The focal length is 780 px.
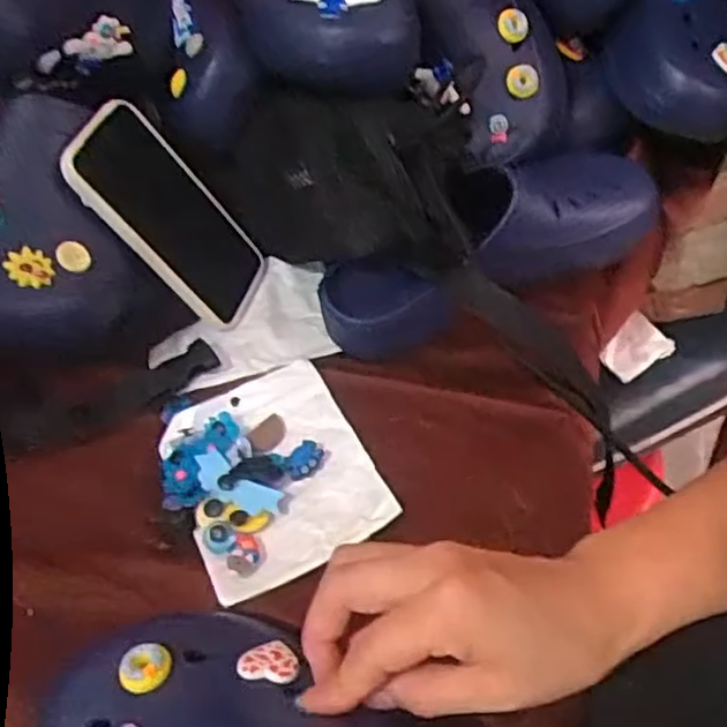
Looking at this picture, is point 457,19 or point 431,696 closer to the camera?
point 431,696

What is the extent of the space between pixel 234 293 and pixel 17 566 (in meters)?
0.24

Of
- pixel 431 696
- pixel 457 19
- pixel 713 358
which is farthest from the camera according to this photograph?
pixel 713 358

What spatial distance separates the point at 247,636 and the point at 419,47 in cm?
38.5

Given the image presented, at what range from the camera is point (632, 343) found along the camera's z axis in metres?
0.72

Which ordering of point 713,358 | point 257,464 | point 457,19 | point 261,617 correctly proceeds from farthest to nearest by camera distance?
point 713,358 → point 457,19 → point 257,464 → point 261,617

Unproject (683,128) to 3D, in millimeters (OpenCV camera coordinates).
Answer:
(261, -192, 635)

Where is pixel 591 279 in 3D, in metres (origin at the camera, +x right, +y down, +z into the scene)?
(0.170, -0.062, 0.581)

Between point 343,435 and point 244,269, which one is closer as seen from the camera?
point 343,435

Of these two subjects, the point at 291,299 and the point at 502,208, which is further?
the point at 291,299

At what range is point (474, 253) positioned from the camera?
1.734 ft

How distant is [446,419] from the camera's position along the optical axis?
0.51 metres

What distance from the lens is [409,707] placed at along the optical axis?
33.3cm

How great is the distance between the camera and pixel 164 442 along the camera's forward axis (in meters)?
0.52

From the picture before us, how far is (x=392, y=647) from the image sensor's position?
0.32 metres

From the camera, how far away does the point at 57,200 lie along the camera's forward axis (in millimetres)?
497

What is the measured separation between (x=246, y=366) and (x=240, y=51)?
0.730 ft

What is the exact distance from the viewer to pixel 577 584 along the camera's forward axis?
328 mm

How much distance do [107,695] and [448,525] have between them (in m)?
0.21

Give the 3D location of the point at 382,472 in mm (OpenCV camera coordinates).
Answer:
(12, 68, 487)

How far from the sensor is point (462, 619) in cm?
30.8

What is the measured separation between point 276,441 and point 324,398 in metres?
0.04

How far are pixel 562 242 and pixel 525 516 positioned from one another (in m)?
0.20
